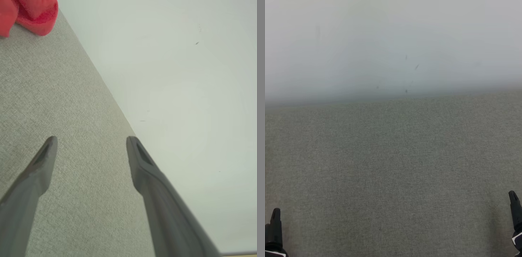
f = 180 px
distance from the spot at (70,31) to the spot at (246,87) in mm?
roughly 546 mm

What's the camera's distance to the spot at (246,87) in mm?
Maybe 602 mm.

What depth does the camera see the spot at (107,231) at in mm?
The depth is 210 mm.

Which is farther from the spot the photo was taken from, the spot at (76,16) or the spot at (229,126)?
My answer is the spot at (229,126).

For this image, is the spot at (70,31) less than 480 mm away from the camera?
yes

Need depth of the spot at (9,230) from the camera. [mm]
Roughly 50 mm.

